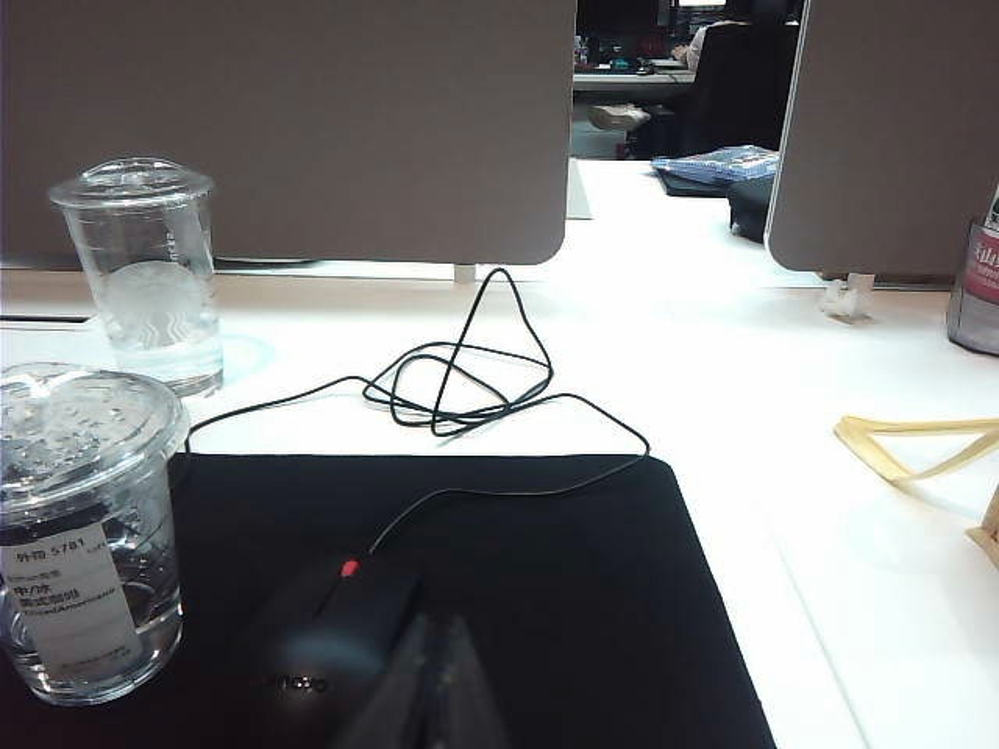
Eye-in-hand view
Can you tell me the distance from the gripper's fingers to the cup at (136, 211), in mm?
412 mm
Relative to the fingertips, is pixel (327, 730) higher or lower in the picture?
lower
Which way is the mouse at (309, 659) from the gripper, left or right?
left
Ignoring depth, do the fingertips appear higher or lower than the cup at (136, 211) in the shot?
lower
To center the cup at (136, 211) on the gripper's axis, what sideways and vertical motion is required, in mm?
left by 219 mm, down by 58 mm
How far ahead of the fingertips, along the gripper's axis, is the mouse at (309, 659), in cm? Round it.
10 cm
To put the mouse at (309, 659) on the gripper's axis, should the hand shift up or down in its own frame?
down
